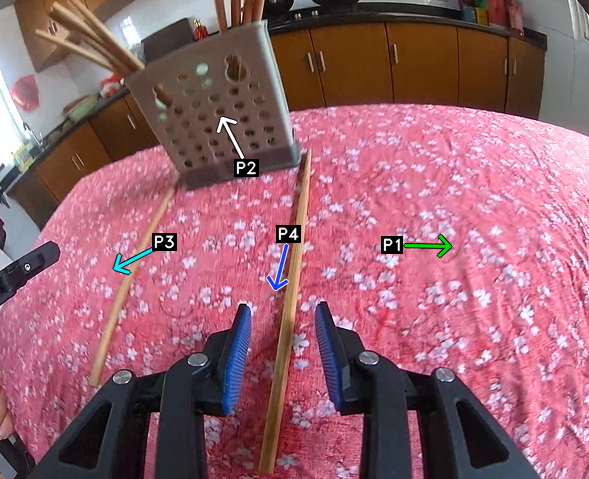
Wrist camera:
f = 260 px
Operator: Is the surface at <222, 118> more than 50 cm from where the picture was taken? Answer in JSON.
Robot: {"answer": false}
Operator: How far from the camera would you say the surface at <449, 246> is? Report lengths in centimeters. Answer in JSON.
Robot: {"answer_cm": 15.2}
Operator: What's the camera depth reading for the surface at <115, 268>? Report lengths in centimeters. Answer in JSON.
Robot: {"answer_cm": 20.8}
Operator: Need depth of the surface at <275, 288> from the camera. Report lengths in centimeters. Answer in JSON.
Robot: {"answer_cm": 16.0}
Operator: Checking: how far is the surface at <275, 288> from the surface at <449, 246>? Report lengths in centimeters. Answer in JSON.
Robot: {"answer_cm": 12.1}
